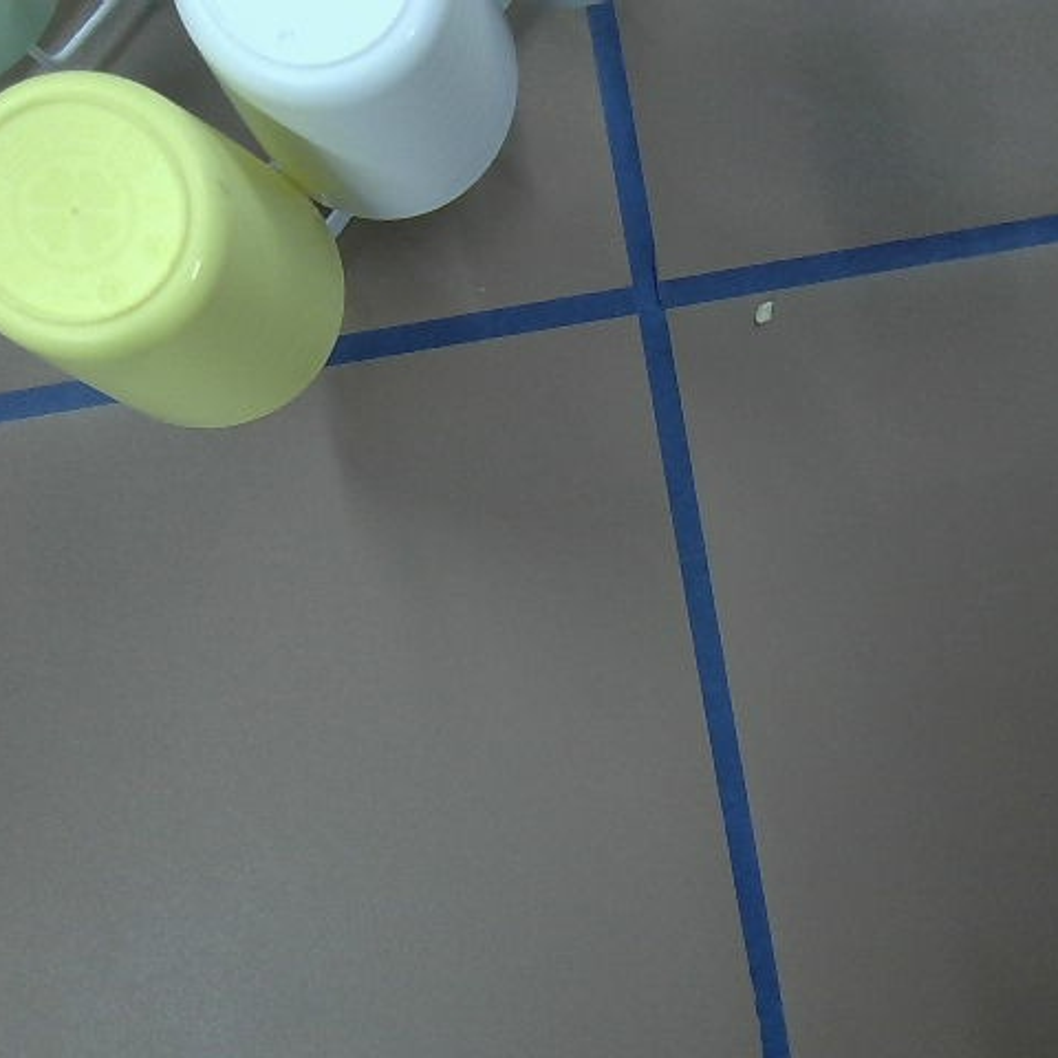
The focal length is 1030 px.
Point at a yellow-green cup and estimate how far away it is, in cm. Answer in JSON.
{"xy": [113, 232], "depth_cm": 20.1}
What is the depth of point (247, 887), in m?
0.37
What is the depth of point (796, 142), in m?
0.36
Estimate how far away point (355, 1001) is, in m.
0.37
